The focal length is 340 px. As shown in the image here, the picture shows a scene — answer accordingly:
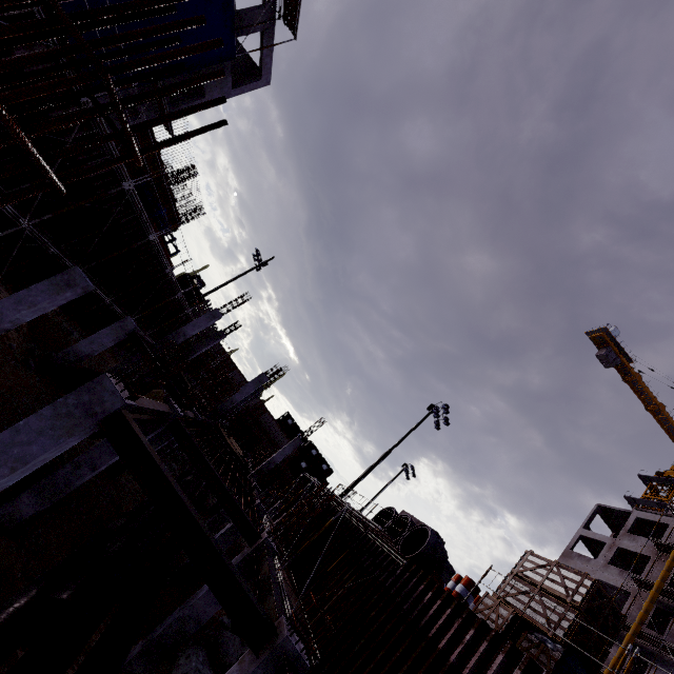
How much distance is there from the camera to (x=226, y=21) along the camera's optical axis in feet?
51.2

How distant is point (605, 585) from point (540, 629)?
35.7 m

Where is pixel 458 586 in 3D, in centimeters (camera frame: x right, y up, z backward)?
(385, -789, -1067)

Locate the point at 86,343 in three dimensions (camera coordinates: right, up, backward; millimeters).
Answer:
(-10640, -291, -14336)

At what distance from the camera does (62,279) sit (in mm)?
10164

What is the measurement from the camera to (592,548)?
37.3 m

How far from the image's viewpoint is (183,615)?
8906 millimetres

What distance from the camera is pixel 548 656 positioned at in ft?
25.7

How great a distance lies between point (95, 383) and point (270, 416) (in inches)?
1871

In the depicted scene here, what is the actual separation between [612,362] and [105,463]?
62792 millimetres

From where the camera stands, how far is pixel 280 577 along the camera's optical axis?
13.9 meters

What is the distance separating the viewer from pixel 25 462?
490cm

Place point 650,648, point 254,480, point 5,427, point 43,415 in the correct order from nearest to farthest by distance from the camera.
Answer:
point 43,415
point 5,427
point 254,480
point 650,648

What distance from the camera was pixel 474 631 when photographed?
8.30m

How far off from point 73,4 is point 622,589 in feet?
169

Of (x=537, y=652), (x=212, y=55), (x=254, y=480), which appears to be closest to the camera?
(x=537, y=652)

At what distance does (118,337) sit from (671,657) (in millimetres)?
41519

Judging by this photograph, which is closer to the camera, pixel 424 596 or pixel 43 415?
pixel 43 415

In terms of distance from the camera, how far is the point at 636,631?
24.5 m

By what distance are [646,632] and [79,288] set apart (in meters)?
40.9

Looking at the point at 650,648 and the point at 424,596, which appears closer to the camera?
the point at 424,596

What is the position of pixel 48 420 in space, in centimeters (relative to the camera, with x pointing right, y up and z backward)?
(-435, -127, -509)

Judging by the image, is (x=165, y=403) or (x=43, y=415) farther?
(x=165, y=403)
